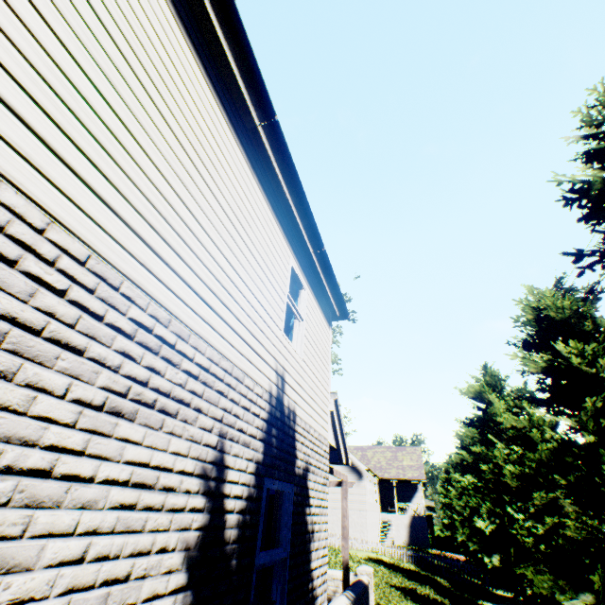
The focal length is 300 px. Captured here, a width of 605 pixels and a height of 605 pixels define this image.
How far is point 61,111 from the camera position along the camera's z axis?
1.78 metres

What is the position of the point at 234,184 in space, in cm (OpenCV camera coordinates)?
(-84, -147, 378)

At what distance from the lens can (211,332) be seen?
292 cm

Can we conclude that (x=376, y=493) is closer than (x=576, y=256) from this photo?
No

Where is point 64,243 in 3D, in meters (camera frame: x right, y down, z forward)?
(-1.33, -0.33, 1.70)

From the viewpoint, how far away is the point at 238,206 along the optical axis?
3.80 m

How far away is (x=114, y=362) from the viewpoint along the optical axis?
190 cm

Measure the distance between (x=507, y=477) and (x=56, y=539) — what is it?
764 inches

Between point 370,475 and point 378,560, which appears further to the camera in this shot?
point 370,475

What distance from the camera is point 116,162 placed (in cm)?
211

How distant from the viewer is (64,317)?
1648 millimetres

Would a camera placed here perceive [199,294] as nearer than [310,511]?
Yes

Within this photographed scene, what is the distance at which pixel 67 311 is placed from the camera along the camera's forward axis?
65.6 inches

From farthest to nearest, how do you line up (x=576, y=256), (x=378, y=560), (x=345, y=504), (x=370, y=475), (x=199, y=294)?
1. (x=370, y=475)
2. (x=378, y=560)
3. (x=345, y=504)
4. (x=576, y=256)
5. (x=199, y=294)

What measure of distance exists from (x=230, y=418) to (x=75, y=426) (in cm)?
157

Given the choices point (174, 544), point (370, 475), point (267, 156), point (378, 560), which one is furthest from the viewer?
point (370, 475)

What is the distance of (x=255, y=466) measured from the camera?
340 cm

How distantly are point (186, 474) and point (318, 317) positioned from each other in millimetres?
4826

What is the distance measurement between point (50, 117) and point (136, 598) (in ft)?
9.45

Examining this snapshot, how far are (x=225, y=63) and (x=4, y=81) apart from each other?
9.61 ft

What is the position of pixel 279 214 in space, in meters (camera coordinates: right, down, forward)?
(-0.40, -1.53, 5.25)

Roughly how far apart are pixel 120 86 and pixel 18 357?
79.2 inches

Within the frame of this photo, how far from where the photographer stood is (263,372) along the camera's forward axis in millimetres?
3879
